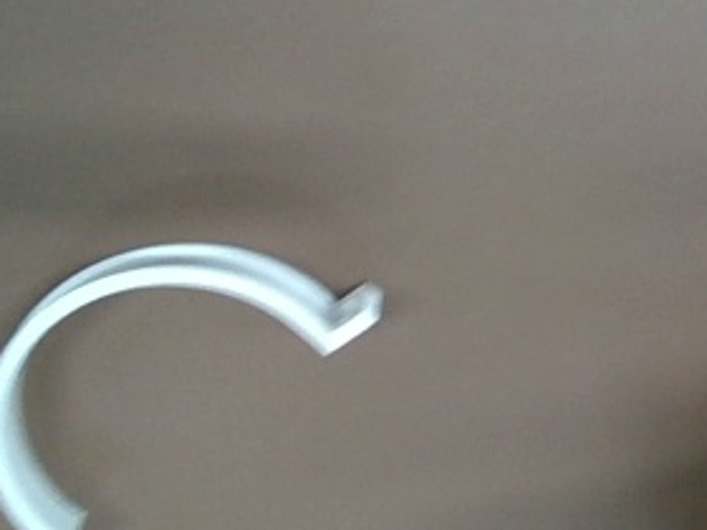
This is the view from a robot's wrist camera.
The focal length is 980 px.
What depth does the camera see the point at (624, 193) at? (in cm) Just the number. 41.6
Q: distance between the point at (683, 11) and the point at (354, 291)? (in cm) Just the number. 18.2
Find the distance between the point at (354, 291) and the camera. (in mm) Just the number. 430
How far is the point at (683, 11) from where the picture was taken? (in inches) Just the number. 15.1
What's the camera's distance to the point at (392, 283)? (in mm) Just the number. 431
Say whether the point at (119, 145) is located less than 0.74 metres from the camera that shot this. yes
